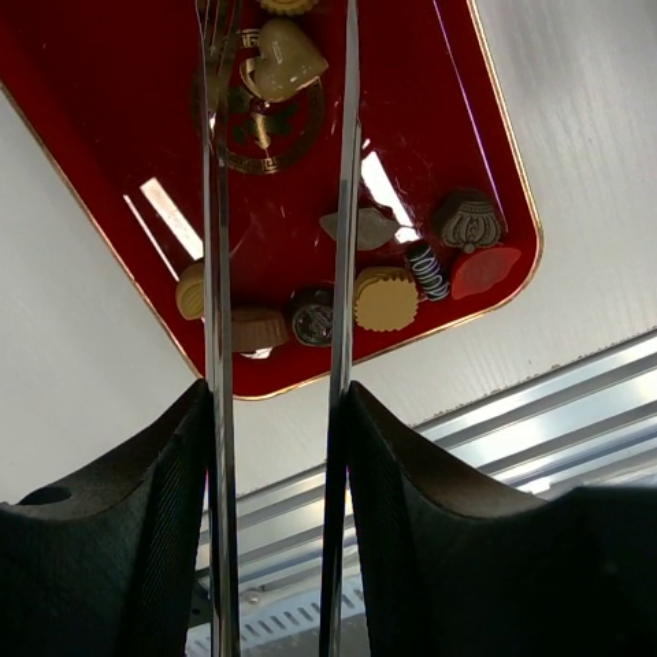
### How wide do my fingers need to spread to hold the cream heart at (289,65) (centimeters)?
2.4 centimeters

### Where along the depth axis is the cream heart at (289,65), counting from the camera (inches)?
8.0 inches

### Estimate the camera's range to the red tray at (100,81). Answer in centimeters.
21.6 centimeters

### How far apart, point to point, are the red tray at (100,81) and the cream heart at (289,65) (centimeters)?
7.8 centimeters

